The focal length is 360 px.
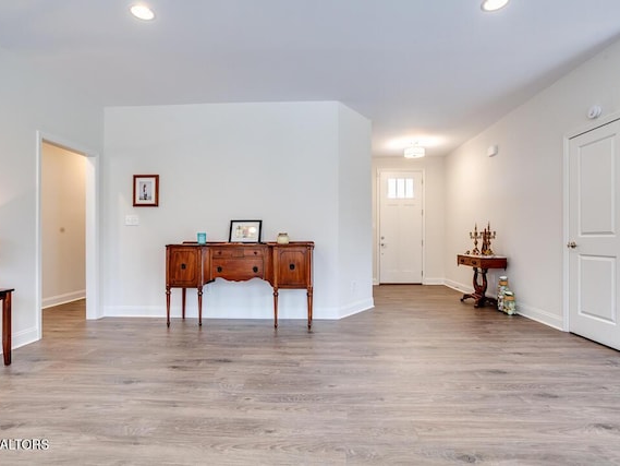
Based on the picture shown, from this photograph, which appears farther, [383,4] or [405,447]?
[383,4]

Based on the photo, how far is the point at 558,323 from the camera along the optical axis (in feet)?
12.2

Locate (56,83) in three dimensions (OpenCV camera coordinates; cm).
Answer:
(-253, -148, 346)

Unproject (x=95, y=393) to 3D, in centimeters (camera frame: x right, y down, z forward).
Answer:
(-128, 95, 208)

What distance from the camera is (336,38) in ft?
9.28

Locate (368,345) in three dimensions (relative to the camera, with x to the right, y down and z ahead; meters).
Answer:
(0.50, 0.97, 3.10)

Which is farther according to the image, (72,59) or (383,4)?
(72,59)

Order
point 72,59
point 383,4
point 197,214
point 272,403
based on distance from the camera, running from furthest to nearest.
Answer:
point 197,214, point 72,59, point 383,4, point 272,403

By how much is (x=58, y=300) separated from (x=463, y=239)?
6.36 m

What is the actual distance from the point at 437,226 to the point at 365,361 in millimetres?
5089

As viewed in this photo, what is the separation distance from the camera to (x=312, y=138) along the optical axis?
4.19 metres

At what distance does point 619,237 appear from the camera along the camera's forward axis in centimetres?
299

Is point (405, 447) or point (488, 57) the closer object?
point (405, 447)

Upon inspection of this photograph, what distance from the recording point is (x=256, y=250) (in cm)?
371

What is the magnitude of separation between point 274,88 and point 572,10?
2531 mm

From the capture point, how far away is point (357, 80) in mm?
3592

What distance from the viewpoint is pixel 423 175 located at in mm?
7207

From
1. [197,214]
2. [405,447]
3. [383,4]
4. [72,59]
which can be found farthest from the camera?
[197,214]

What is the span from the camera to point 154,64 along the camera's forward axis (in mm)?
3210

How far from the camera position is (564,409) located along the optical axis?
1.96 metres

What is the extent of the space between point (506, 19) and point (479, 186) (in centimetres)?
332

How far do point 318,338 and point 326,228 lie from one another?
1.35 meters

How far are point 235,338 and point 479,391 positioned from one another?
6.66 feet
